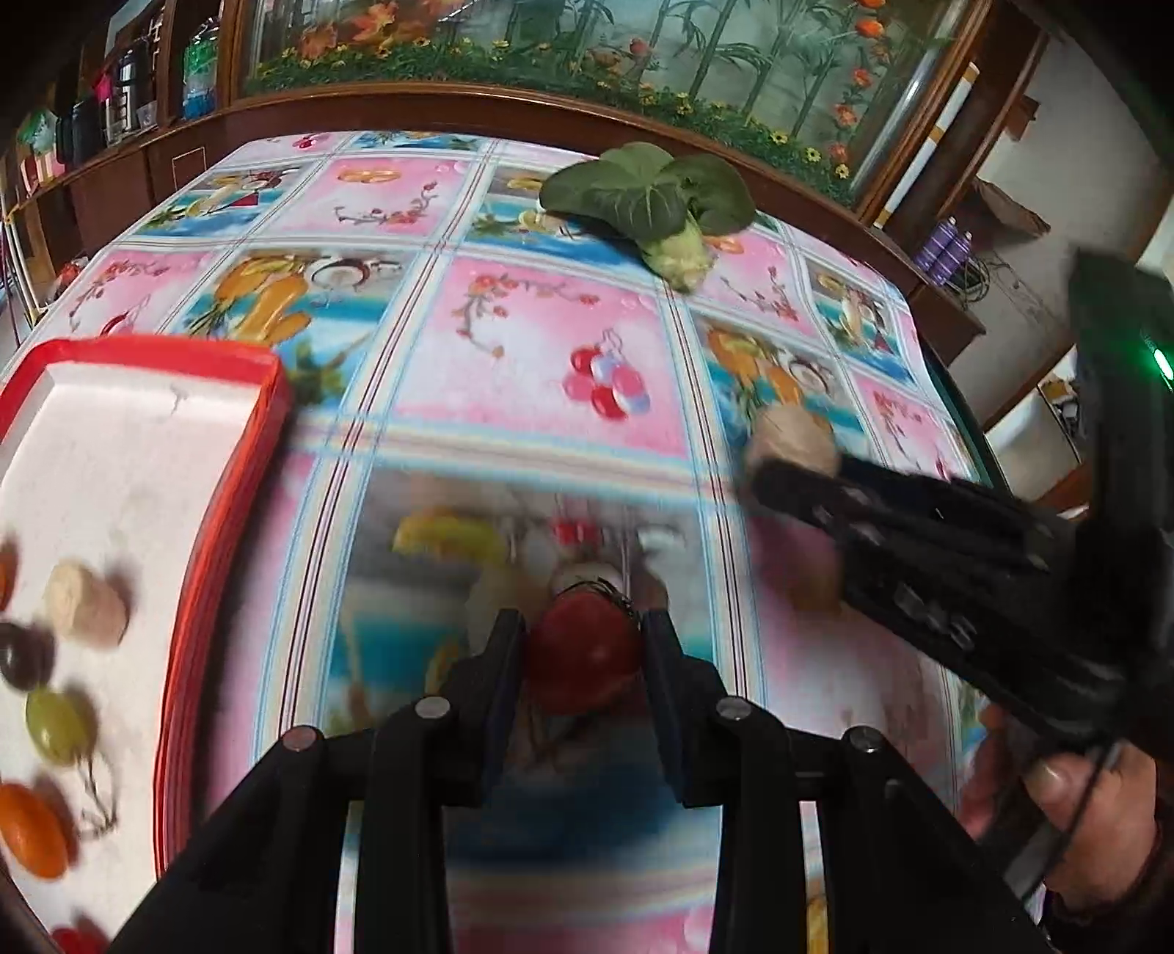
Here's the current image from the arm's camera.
Q1. Does the width of the red round fruit at (580, 657) exceed 1 cm?
A1. Yes.

